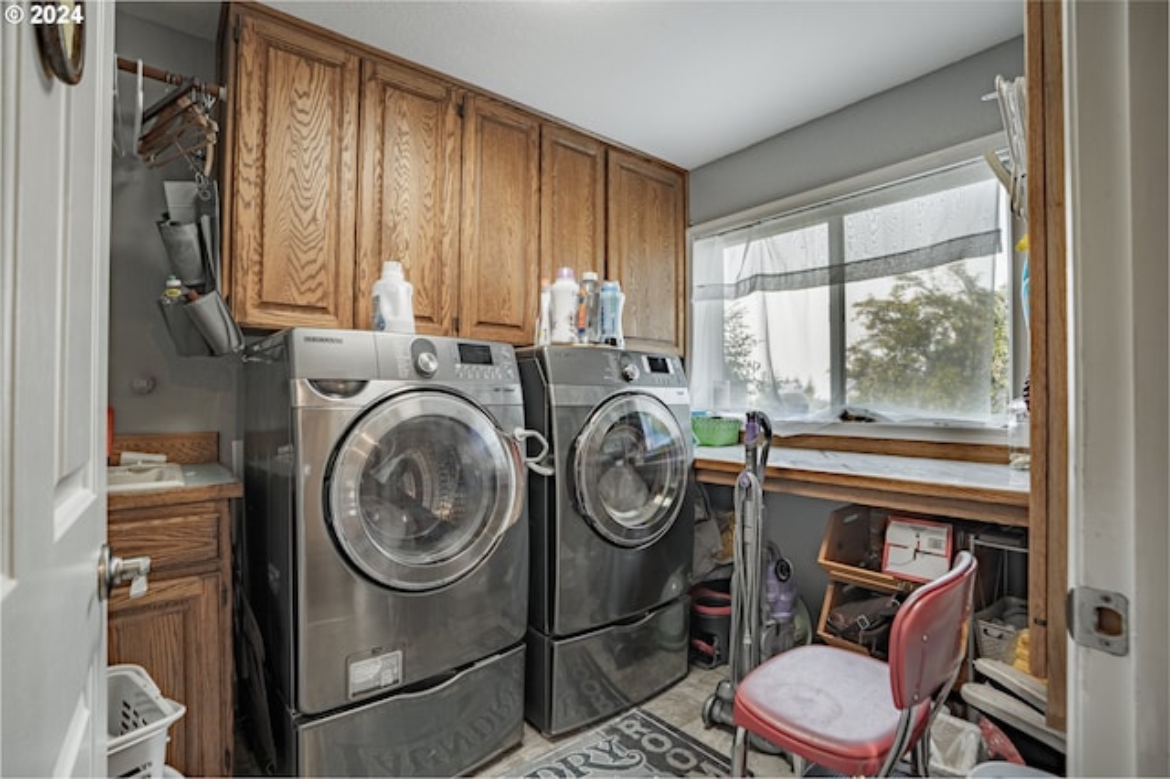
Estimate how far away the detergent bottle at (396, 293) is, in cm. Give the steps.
Opposite edges: (393, 260), (394, 333)
Physical span ≈ 25.0 cm
Apparent span = √((394 - 393)² + (333 - 260)²) = 73 px
Focal length ≈ 560 px
Depth = focal length · physical span / apparent span = 560 · 25.0 / 73 = 191.8 cm
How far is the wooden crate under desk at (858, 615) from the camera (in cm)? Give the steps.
Opposite edges: (828, 586), (899, 608)
Physical span ≈ 27.1 cm
Apparent span = √((899 - 828)² + (608 - 586)²) = 74 px
Depth = focal length · physical span / apparent span = 560 · 27.1 / 74 = 205.1 cm
